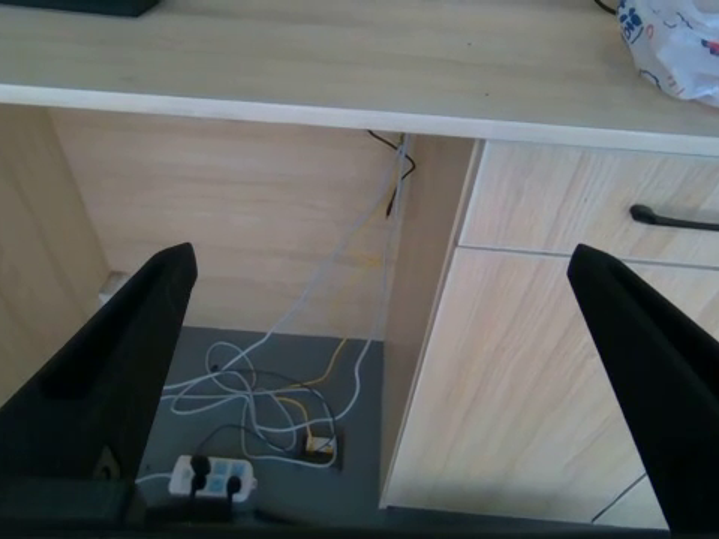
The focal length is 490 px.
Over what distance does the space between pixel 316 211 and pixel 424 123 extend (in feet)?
2.25

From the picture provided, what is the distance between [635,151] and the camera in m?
0.46

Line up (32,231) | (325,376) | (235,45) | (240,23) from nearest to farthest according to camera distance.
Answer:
1. (235,45)
2. (240,23)
3. (32,231)
4. (325,376)

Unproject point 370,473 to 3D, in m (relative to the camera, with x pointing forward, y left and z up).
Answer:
(1.156, -0.027, -0.483)

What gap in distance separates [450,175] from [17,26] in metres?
0.51

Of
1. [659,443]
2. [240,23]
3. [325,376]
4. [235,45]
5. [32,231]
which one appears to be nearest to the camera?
[659,443]

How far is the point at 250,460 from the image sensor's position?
117.0 centimetres

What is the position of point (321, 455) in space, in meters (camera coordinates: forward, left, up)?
(1.176, 0.091, -0.449)

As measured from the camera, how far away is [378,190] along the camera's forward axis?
106.2 cm

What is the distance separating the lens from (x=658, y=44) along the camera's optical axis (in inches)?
18.64

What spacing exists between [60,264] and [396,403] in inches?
30.84

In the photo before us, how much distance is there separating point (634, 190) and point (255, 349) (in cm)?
108.4

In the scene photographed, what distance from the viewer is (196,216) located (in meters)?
1.13

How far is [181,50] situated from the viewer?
517 millimetres

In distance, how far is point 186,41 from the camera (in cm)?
53.5

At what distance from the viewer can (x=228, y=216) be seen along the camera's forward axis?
113.0cm

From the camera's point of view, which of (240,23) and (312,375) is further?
(312,375)

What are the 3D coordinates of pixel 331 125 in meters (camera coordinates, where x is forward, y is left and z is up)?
(0.443, 0.025, 0.128)

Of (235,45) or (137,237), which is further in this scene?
(137,237)

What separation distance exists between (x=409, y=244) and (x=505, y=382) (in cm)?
29.6

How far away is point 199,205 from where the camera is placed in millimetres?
1112

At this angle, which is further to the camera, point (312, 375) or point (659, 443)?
point (312, 375)

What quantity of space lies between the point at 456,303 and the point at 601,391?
29.7cm
